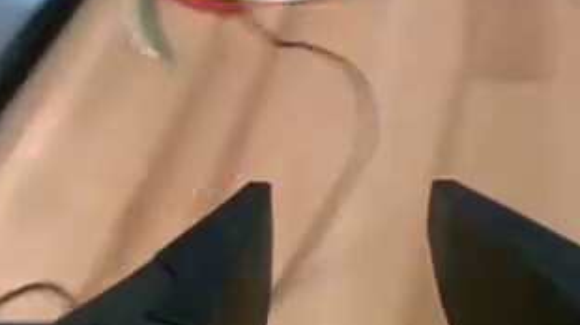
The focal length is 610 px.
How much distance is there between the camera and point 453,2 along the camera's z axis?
14.42 inches

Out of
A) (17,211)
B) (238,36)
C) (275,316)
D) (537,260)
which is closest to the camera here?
(537,260)

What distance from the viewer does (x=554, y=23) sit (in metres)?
0.333

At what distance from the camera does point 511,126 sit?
30.0 centimetres

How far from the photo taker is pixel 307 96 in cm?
35.3

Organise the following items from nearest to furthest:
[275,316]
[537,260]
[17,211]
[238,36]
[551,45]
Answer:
[537,260], [275,316], [551,45], [17,211], [238,36]

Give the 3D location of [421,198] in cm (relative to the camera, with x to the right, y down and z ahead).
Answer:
(6.3, 1.7, 29.0)

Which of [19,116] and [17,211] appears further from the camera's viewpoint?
[19,116]

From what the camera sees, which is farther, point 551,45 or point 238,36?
point 238,36

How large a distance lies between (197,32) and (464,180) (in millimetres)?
223

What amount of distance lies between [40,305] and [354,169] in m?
0.176

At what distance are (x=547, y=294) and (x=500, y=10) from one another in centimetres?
31.9

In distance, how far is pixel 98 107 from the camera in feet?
1.323

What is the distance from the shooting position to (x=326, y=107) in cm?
34.4

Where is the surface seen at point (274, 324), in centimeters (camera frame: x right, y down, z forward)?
(-0.7, 7.1, 27.3)

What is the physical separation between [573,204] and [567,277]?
0.219 m

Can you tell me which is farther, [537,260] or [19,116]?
[19,116]

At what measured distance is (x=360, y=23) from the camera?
37.9 centimetres

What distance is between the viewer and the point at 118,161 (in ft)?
1.198

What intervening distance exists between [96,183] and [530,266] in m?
0.320

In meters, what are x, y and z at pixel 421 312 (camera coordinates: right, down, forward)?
(0.055, 0.062, 0.257)

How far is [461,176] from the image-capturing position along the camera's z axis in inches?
11.47

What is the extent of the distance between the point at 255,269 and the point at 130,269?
246mm
